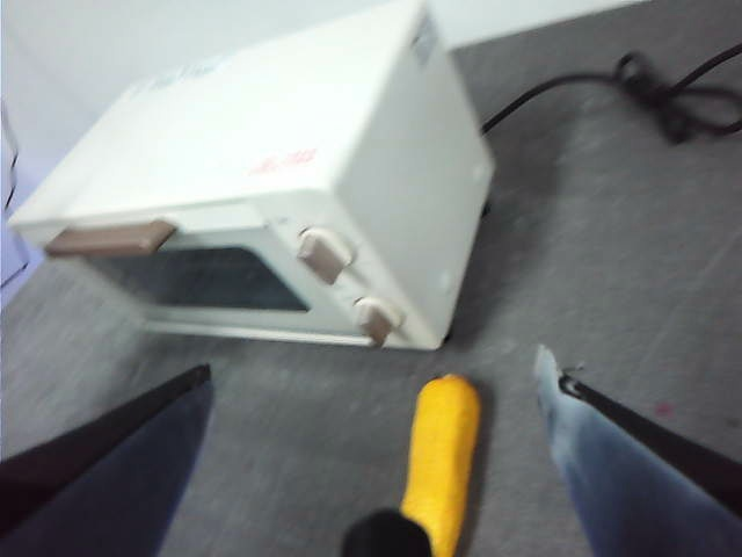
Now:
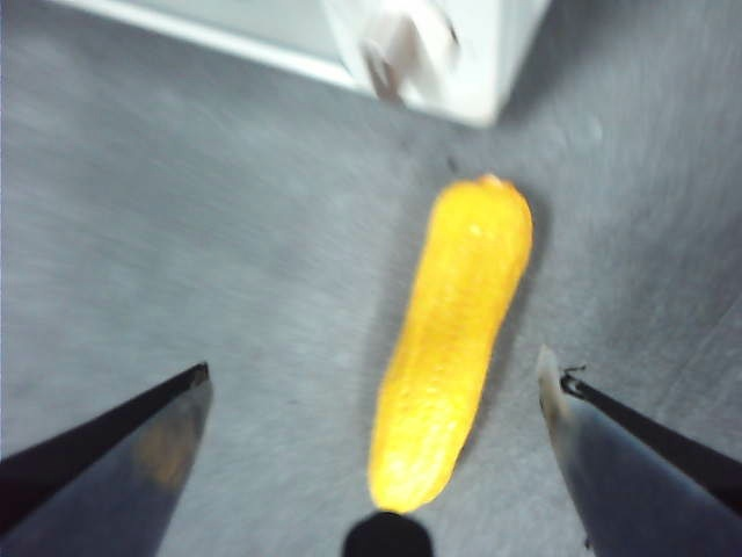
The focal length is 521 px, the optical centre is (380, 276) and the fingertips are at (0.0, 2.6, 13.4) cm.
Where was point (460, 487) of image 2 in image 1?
out of view
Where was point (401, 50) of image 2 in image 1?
[374, 320]
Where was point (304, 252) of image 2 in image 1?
[361, 443]
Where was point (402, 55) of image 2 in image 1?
[376, 322]
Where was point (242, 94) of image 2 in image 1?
[319, 364]
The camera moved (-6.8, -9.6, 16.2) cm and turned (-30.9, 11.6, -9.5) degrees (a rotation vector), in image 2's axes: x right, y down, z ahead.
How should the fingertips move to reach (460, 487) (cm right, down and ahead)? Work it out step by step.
In image 1: out of view, so can't triangulate
Depth: about 21.5 cm
Right of the camera = (x - centre x) * depth / focal length = (460 - 380) * 21.5 / 521 = 3.3 cm
Down from the camera = (y - centre y) * depth / focal length = (487 - 276) * 21.5 / 521 = 8.7 cm
From the fingertips = (right, down, depth) - fingertips = (3.3, 8.7, 21.5) - (0.0, 2.6, 13.4) = (3.3, 6.1, 8.1) cm
Between the fingers? no
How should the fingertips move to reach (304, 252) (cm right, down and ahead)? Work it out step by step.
In image 1: (361, 443)
Lens distortion: small
Corrected for the turn = (361, 443) rotated by (30.9, -11.6, 9.5) degrees = (248, 141)
Shift in y = 141 - 252 = -111 px
Pixels from centre = 141 - 276 = -135 px
Depth = (focal length * move down - pixels from centre * move ahead) / shift = (521 * (-9.6) - (-135) * 16.2) / (-111) = (-5001.6 - (-2187)) / (-111) = -2814.6 / (-111) = 25.4 cm
Right of the camera = (x - centre x) * depth / focal length = (304 - 380) * 25.4 / 521 = -3.7 cm
Down from the camera = (y - centre y) * depth / focal length = (252 - 276) * 25.4 / 521 = -1.2 cm
From the fingertips = (right, down, depth) - fingertips = (-3.7, -1.2, 25.4) - (0.0, 2.6, 13.4) = (-3.7, -3.8, 12.0) cm
Between the fingers? no
